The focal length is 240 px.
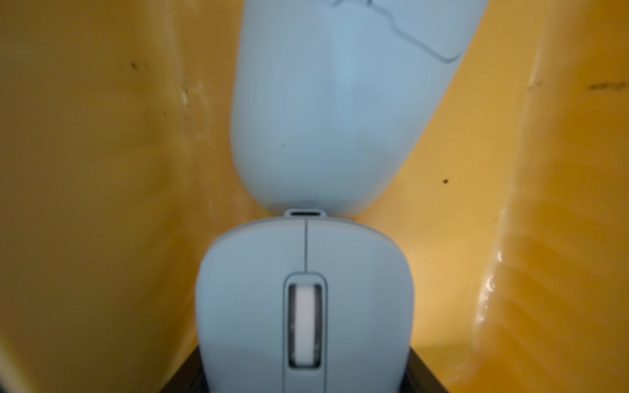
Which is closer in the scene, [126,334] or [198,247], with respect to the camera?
[126,334]

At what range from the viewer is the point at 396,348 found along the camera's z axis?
2.43 inches

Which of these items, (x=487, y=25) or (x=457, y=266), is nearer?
(x=487, y=25)

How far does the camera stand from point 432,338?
0.430ft

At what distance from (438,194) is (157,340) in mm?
119

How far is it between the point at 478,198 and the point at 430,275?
0.131 ft

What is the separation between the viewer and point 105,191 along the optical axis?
0.202ft

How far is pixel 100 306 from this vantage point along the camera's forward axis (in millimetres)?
59

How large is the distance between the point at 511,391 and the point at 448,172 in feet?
0.335

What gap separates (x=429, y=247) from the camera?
0.111m

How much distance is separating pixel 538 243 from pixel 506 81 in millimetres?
61

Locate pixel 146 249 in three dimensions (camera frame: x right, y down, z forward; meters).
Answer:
(-0.056, 0.017, 0.076)

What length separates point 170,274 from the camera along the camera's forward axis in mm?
88

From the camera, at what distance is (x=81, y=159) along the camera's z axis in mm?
55

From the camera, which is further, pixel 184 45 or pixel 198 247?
pixel 198 247

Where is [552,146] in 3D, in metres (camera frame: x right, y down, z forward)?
(0.087, -0.017, 0.090)

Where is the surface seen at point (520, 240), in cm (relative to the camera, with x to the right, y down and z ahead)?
(8.8, 1.8, 10.5)

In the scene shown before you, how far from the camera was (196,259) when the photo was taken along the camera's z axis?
102 millimetres

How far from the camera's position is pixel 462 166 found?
98 millimetres

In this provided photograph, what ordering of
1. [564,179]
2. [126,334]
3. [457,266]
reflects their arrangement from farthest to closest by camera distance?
[457,266] > [564,179] > [126,334]

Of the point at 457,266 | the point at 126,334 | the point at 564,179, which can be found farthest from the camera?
the point at 457,266

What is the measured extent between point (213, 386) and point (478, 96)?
0.403 feet

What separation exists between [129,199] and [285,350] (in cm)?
6.1
